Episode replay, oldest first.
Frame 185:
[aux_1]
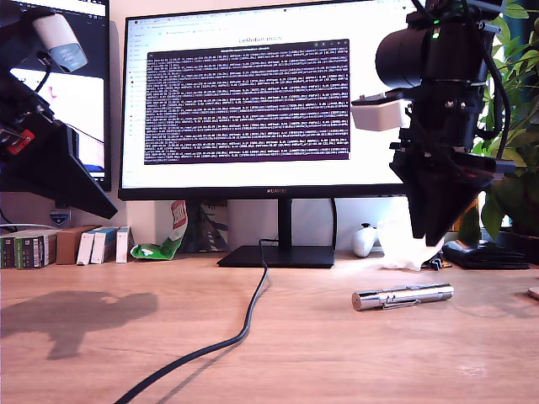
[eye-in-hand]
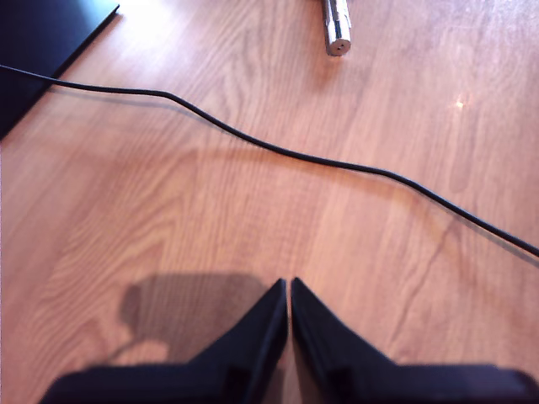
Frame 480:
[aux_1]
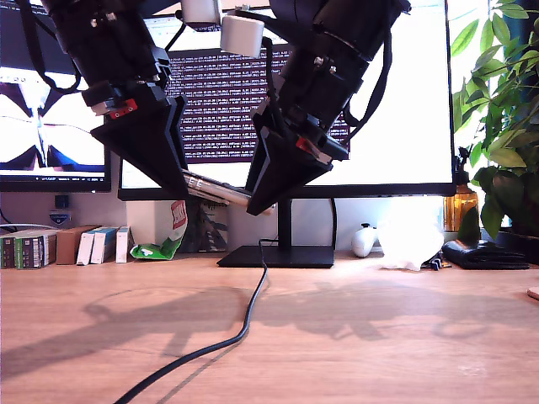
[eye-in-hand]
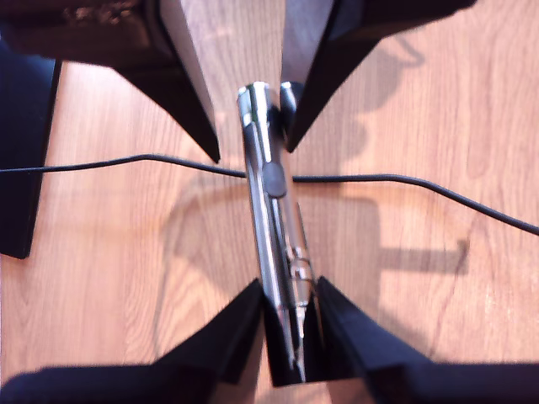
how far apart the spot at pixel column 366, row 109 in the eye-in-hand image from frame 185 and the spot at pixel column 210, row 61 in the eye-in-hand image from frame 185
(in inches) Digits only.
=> 5.4
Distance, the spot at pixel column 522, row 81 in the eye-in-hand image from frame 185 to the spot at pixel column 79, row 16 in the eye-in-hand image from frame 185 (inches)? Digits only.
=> 14.9
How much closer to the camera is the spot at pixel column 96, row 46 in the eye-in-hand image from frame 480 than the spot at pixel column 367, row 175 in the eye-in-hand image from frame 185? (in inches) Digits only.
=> 7.2
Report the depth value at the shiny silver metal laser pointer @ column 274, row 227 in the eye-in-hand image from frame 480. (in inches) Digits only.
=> 4.8
